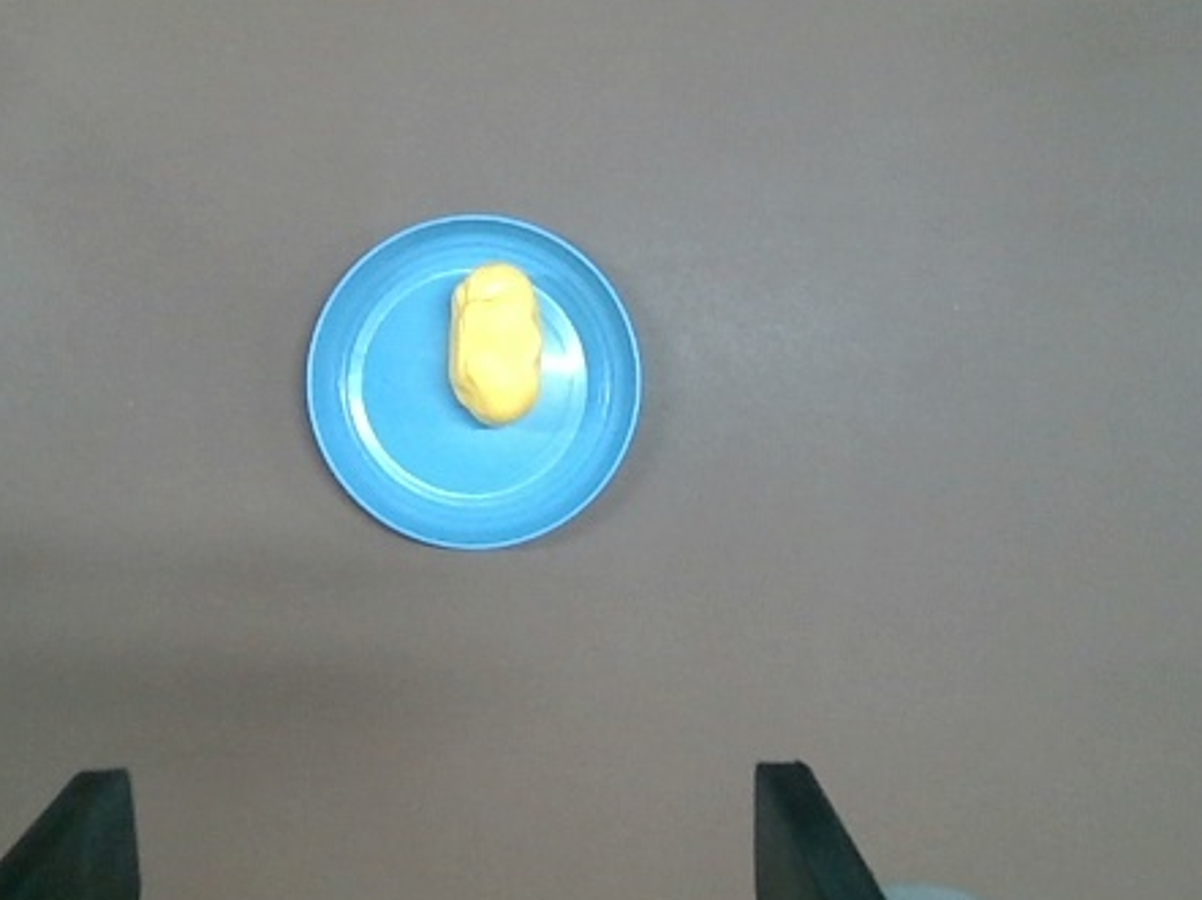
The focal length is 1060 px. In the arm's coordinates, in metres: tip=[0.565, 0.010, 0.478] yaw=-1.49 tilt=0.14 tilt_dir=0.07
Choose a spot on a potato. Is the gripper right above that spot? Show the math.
Potato: at (496, 346)
Spot straight below the gripper: (489, 522)
Error right in the picture ≈ 0.005 m
Error up in the picture ≈ 0.103 m
Picture right, in the arm's axes = (cos(yaw), sin(yaw)) = (cos(-1.49), sin(-1.49)) = (0.081, -0.997)
Picture up, in the arm's axes = (-sin(yaw), cos(yaw)) = (0.997, 0.081)
Move = error right × picture right + error up × picture up = 0.005 × (0.081, -0.997) + 0.103 × (0.997, 0.081) = (0.103, 0.003) m
Target = tip + move = (0.565, 0.010) + (0.103, 0.003) = (0.668, 0.013) m
Distance to move = √(0.103² + 0.003²) = 0.103 m
Lined up (within 0.02 m)? 0.103 ≥ 0.02, so no
